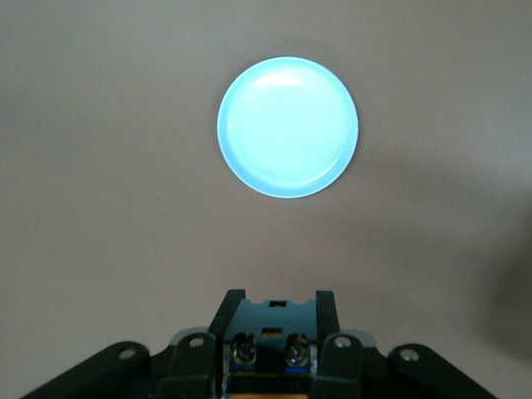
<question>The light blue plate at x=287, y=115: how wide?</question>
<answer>about 18.7 centimeters</answer>
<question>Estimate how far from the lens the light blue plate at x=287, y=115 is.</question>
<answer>about 51.7 centimeters</answer>
